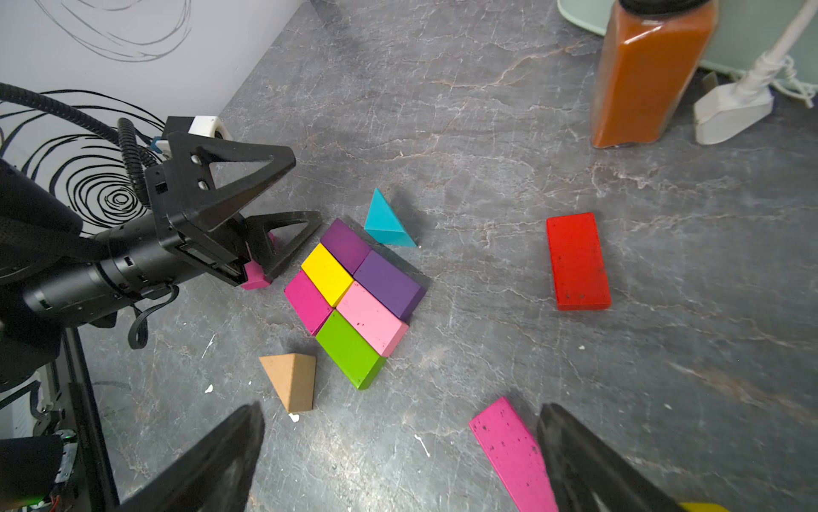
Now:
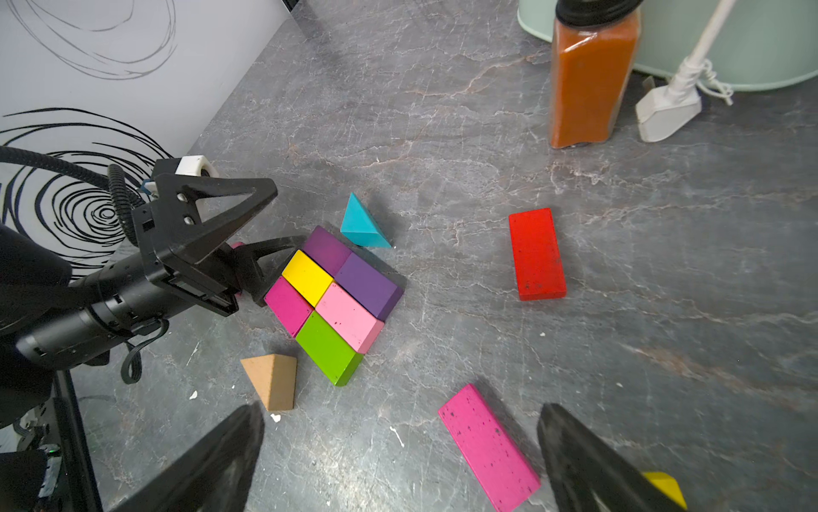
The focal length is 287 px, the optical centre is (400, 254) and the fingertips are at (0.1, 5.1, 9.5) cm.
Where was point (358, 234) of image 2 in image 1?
[382, 233]
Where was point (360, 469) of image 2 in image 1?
[383, 477]
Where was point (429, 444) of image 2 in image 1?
[456, 456]
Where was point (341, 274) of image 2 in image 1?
[361, 272]
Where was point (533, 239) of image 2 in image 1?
[574, 245]
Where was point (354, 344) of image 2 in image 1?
[378, 347]
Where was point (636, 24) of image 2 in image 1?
[713, 14]
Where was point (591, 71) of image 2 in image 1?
[651, 65]
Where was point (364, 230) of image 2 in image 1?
[389, 228]
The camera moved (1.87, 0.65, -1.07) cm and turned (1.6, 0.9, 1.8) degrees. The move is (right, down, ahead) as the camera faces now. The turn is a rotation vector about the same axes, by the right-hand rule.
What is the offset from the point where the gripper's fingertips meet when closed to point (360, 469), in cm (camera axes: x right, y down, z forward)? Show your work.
Same point in image 1: (383, 477)
Lens distortion: small
Corrected for the turn = (383, 477) rotated by (-1.6, -0.9, -1.8) degrees = (385, 491)
Parallax in x = 385 - 360 = 25 px
Pixels from centre = 385 - 400 = -15 px
Depth = (focal length × move right - pixels from centre × move ahead) / parallax = (287 × 1.87 - (-15) × (-1.07)) / 25 = (536.69 - 16.05) / 25 = 520.64 / 25 = 20.8 cm
Right of the camera ≈ -2.9 cm
Down from the camera ≈ 14.6 cm
Offset = (right, down, depth) - fingertips = (-2.9, 14.6, 20.8) - (0.1, 5.1, 9.5) = (-3.0, 9.5, 11.3) cm
Between the fingers? no
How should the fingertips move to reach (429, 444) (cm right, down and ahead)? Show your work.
Same point in image 1: (456, 456)
Lens distortion: small
Corrected for the turn = (456, 456) rotated by (-1.6, -0.9, -1.8) degrees = (459, 466)
Parallax in x = 459 - 429 = 30 px
Pixels from centre = 459 - 400 = 59 px
Depth = (focal length × move right - pixels from centre × move ahead) / parallax = (287 × 1.87 - 59 × (-1.07)) / 30 = (536.69 - (-63.13)) / 30 = 599.82 / 30 = 20.0 cm
Right of the camera ≈ 2.0 cm
Down from the camera ≈ 12.4 cm
Offset = (right, down, depth) - fingertips = (2.0, 12.4, 20.0) - (0.1, 5.1, 9.5) = (1.9, 7.3, 10.5) cm
Between the fingers? no
